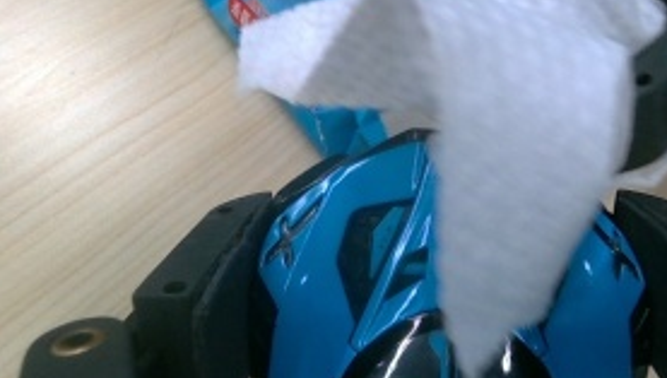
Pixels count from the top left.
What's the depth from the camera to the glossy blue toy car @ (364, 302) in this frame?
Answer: I'd say 7.5 centimetres.
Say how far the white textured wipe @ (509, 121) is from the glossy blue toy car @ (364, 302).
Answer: I get 3.8 centimetres.
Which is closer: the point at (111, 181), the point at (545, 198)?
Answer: The point at (545, 198), I think.
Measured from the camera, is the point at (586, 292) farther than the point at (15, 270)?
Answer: No
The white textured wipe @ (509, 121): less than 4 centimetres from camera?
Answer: No
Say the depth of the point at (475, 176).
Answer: It's about 8.5 centimetres away.
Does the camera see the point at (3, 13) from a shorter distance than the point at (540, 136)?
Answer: No
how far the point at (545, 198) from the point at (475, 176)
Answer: Estimated: 1.2 centimetres.
